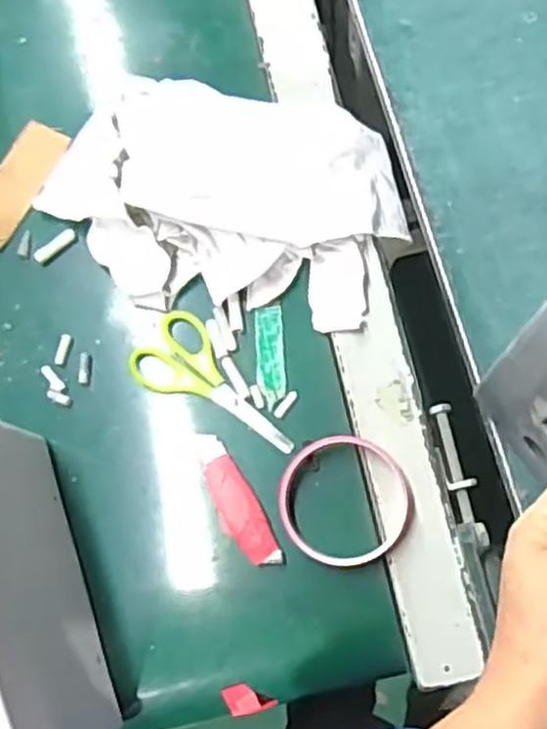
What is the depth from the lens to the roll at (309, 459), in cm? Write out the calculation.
Edge pixels: (277, 502), (415, 502)
True size across the view ≈ 9.0 cm
Apparent size = 415 - 277 = 138 px
Focal length ≈ 740 px
Depth = focal length * true size / apparent size = 740 * 9.0 / 138 = 48.3 cm
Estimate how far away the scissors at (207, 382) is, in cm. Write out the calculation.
Edge pixels: (177, 310), (287, 454)
True size across the view ≈ 12.8 cm
Apparent size = sqrt((287 - 177)^2 + (454 - 310)^2) = 181 px
Depth = focal length * true size / apparent size = 740 * 12.8 / 181 = 52.3 cm
